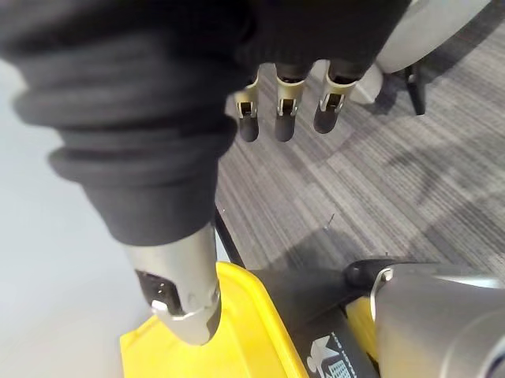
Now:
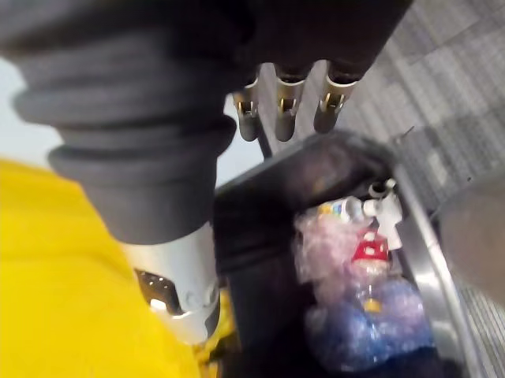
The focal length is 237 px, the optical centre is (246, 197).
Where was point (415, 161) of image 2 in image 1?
[342, 243]
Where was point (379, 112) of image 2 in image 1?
[306, 205]
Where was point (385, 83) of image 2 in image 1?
[304, 183]
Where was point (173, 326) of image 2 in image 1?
on the gripper
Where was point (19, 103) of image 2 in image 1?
on the gripper
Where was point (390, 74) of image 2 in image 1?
[306, 175]
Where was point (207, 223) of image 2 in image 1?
on the gripper
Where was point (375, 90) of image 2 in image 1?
[300, 188]
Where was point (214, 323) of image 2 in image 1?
on the gripper
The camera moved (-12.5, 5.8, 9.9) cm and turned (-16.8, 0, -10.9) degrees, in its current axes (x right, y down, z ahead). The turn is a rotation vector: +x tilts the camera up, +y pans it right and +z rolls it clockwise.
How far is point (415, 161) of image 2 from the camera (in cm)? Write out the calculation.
Same point in image 1: (342, 243)
Lens distortion: small
Without the rotation = (342, 243) rotated by (16.8, 0, 10.9) degrees = (336, 190)
Shift in x = 336 - 415 = -79 px
Pixels from centre = 336 - 246 = 90 px
Depth = (focal length * move right - pixels from centre * move ahead) / shift = (237 * (-12.5) - 90 * 9.9) / (-79) = (-2962.5 - 891) / (-79) = -3853.5 / (-79) = 48.8 cm
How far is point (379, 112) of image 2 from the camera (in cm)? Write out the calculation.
Same point in image 1: (306, 205)
Lens distortion: small
Without the rotation = (306, 205) rotated by (16.8, 0, 10.9) degrees = (312, 146)
Shift in x = 312 - 379 = -67 px
Pixels from centre = 312 - 246 = 66 px
Depth = (focal length * move right - pixels from centre * move ahead) / shift = (237 * (-12.5) - 66 * 9.9) / (-67) = (-2962.5 - 653.4) / (-67) = -3615.9 / (-67) = 54.0 cm
